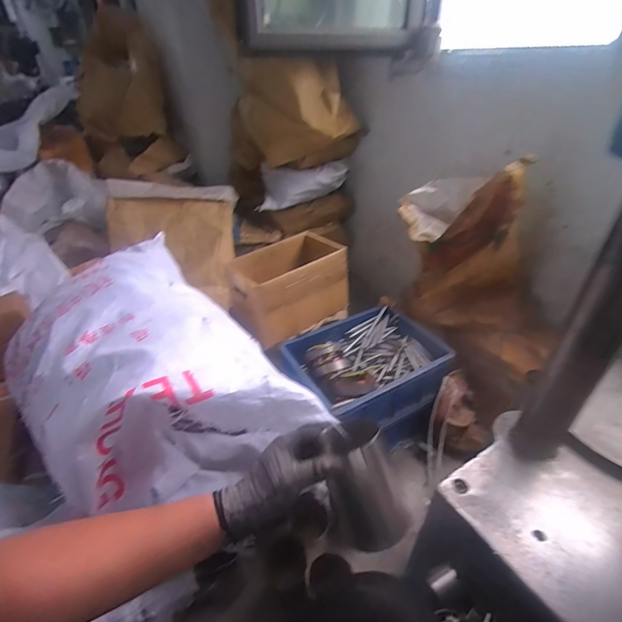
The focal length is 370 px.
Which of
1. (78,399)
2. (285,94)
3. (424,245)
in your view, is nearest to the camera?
(78,399)

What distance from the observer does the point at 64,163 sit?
1.54 m

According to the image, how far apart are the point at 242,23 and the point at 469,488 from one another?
1.34m

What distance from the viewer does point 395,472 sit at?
1.06 meters

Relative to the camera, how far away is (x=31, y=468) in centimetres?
93.0

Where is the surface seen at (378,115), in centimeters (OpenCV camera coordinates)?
(26.5, -76.8, 143.6)

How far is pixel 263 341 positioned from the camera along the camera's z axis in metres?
1.04

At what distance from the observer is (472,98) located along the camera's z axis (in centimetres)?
117.1

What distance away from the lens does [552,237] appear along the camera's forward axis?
1.05 metres

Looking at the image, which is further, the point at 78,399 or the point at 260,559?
the point at 260,559

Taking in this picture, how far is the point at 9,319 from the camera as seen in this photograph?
1.07 meters

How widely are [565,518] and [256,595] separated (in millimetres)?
652

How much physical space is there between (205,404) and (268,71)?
136.0 centimetres

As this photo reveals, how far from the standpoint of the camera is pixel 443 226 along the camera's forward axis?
1.15 m

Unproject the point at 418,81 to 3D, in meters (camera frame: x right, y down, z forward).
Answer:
(0.369, -0.789, 1.257)

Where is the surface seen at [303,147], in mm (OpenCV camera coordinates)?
(-30, -667, 1489)

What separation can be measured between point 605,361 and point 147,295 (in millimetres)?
787

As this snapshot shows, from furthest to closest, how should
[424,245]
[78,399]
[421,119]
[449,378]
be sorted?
[421,119], [424,245], [449,378], [78,399]

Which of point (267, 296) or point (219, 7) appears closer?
point (267, 296)

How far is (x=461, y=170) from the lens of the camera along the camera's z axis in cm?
126.2

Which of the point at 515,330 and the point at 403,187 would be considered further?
the point at 403,187

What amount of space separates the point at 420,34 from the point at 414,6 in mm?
86

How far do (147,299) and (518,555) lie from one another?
75.8 cm
